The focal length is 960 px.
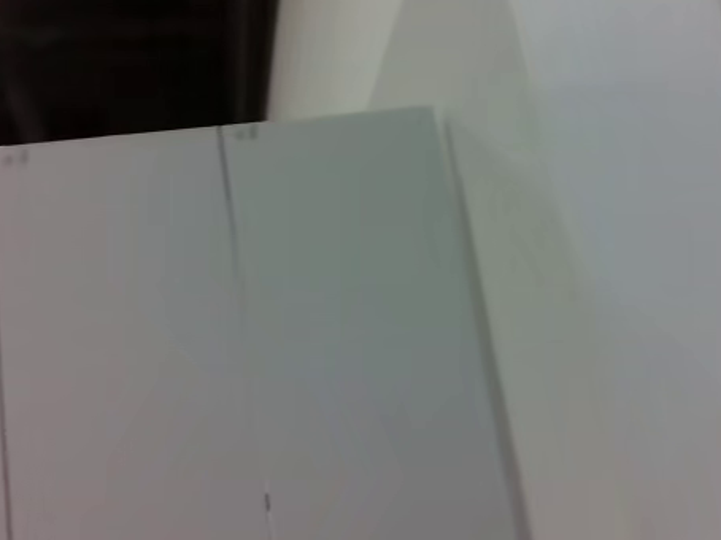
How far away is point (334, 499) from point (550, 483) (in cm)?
31.8

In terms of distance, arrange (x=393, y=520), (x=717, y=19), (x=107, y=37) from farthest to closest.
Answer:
(x=107, y=37)
(x=393, y=520)
(x=717, y=19)

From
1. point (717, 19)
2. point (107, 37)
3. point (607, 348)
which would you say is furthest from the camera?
point (107, 37)

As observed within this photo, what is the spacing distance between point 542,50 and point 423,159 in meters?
0.47

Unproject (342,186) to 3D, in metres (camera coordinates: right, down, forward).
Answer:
(-0.028, -0.128, 1.474)

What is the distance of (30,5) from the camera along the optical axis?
4563 mm

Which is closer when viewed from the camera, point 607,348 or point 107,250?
point 607,348

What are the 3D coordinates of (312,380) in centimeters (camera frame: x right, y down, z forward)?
(-6.9, 15.7, 137.7)

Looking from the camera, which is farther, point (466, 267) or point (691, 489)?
point (466, 267)

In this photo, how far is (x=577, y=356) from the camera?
1.02 metres

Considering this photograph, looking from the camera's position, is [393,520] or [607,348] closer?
[607,348]

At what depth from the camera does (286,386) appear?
4.515 ft

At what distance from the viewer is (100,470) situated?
4.410 feet

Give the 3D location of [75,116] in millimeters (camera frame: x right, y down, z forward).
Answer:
(-1472, -797, 5113)

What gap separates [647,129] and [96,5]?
167.52 inches

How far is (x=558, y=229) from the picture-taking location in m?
1.03

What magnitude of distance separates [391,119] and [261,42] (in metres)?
2.20

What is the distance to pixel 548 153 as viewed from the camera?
1.03 m

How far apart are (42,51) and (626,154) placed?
440.9 cm

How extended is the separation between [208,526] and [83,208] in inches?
19.93

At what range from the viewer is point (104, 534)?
1319mm

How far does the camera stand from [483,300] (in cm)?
137.3

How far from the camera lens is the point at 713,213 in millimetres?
721
